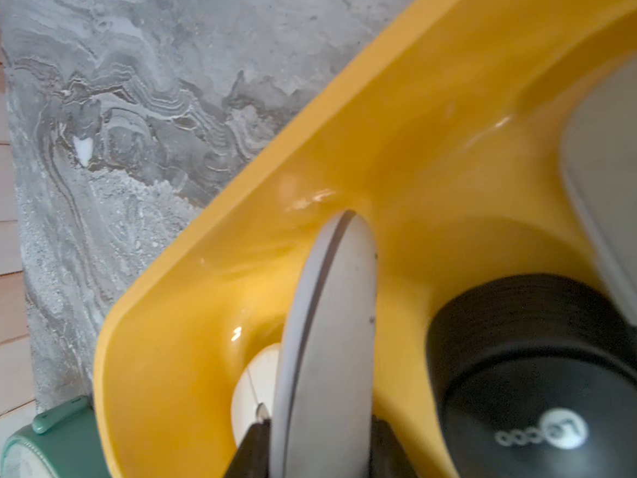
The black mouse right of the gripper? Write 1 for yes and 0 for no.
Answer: 1
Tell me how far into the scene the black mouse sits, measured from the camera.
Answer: Roughly 8.7 cm
